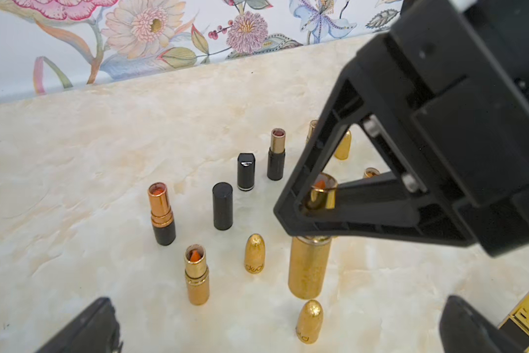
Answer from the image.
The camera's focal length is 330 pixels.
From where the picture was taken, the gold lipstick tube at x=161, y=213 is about 0.302 m away.
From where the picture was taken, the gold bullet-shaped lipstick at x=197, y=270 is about 0.259 m away.
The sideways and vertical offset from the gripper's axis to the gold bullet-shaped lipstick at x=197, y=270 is 0.064 m to the left and 0.122 m down.
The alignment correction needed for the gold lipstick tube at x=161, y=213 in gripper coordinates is 0.108 m to the left and 0.113 m down.
